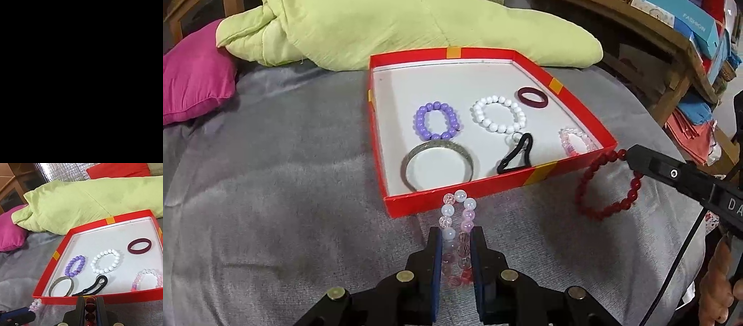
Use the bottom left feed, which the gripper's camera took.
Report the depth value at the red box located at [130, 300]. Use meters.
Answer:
approx. 0.172 m
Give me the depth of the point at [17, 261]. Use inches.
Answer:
approx. 22.6 in
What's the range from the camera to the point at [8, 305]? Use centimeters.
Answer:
approx. 31.3 cm
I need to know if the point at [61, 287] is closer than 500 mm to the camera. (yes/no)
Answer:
yes
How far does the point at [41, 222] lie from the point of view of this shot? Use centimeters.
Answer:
approx. 50.2 cm
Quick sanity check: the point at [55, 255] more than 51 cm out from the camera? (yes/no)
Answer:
no
